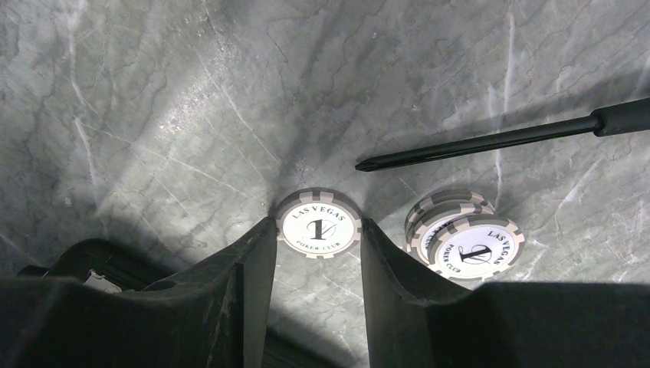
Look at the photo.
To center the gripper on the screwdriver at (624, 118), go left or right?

right

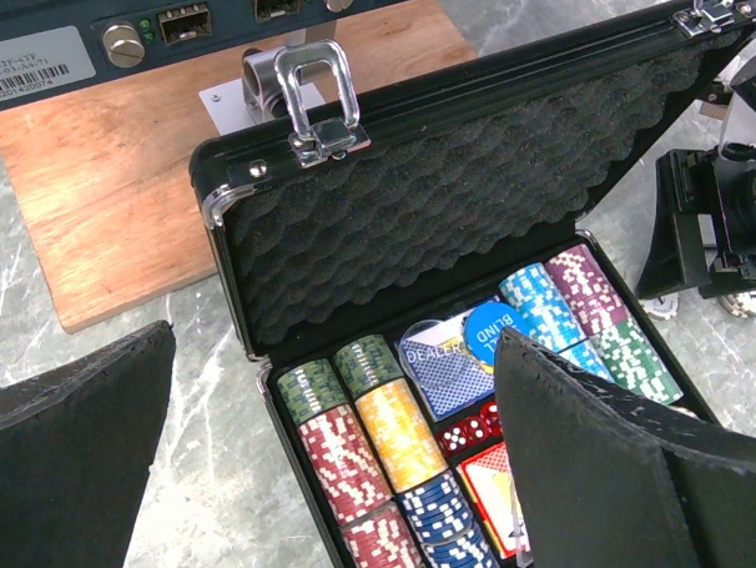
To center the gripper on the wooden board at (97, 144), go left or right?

left

